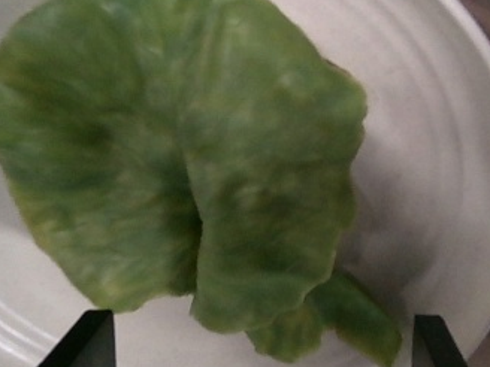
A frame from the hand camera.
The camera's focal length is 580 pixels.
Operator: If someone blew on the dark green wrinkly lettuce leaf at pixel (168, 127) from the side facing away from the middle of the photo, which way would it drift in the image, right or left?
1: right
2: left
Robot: 1
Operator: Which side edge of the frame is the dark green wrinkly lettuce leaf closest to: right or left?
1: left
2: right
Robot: 1
